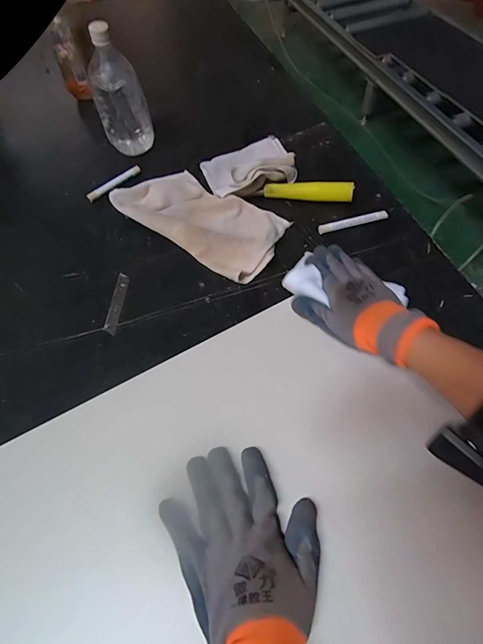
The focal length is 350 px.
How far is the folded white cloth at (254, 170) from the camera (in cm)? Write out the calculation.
Opposite edges: (208, 186), (294, 153)
True span across the view ≈ 15.6 cm
Span in pixels = √((294 - 208)² + (186 - 153)²) = 92 px
Depth = focal length × true span / span in pixels = 350 × 15.6 / 92 = 59.3 cm
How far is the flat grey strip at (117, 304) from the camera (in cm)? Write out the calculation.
Opposite edges: (125, 274), (108, 333)
True span across the view ≈ 8.8 cm
Span in pixels = √((125 - 108)² + (333 - 274)²) = 61 px
Depth = focal length × true span / span in pixels = 350 × 8.8 / 61 = 50.5 cm
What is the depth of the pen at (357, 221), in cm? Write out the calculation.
Opposite edges: (317, 230), (388, 213)
True span across the view ≈ 11.1 cm
Span in pixels = √((388 - 317)² + (230 - 213)²) = 73 px
Depth = focal length × true span / span in pixels = 350 × 11.1 / 73 = 53.2 cm
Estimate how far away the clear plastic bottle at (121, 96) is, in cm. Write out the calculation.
Opposite edges: (91, 21), (139, 155)
True span across the view ≈ 24.4 cm
Span in pixels = √((139 - 91)² + (155 - 21)²) = 142 px
Depth = focal length × true span / span in pixels = 350 × 24.4 / 142 = 60.1 cm
